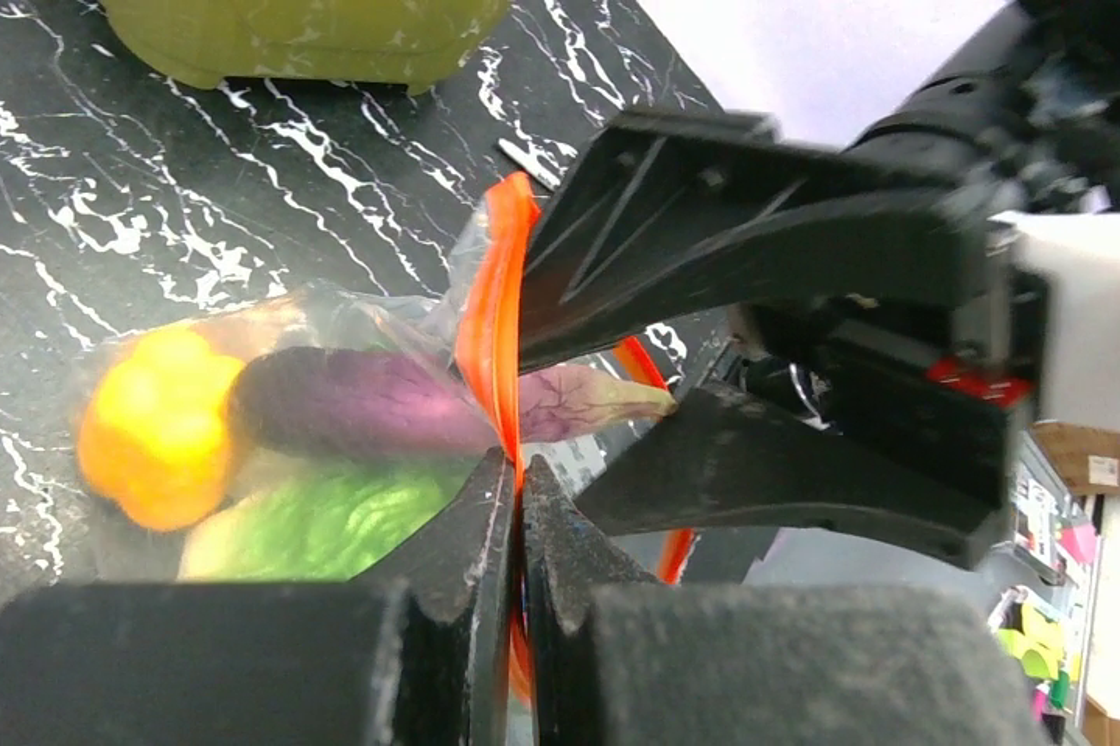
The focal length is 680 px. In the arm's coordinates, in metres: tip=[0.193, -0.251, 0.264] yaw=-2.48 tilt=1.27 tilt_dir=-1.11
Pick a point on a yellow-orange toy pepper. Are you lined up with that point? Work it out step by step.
Yellow-orange toy pepper: at (159, 420)
Going straight down, the gripper lands at: (268, 548)
Gap right in the picture ≈ -0.065 m
Gap up in the picture ≈ 0.038 m
Picture right, in the arm's axes = (cos(yaw), sin(yaw)) = (cos(-2.48), sin(-2.48)) = (-0.789, -0.614)
Picture up, in the arm's axes = (-sin(yaw), cos(yaw)) = (0.614, -0.789)
Move = gap right × picture right + gap up × picture up = -0.065 × (-0.789, -0.614) + 0.038 × (0.614, -0.789) = (0.075, 0.010) m
Goal = tip + move = (0.193, -0.251) + (0.075, 0.010) = (0.268, -0.241) m
Length of the move = √(0.075² + 0.010²) = 0.076 m
Lined up (within 0.02 m)? 0.076 ≥ 0.02, so no
